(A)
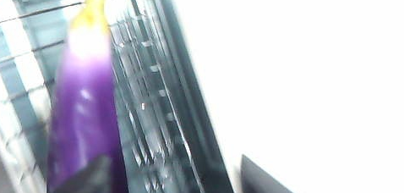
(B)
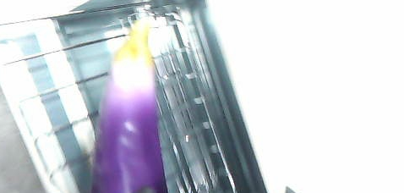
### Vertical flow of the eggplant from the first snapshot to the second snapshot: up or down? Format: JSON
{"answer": "down"}

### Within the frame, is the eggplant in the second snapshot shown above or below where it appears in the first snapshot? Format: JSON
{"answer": "below"}

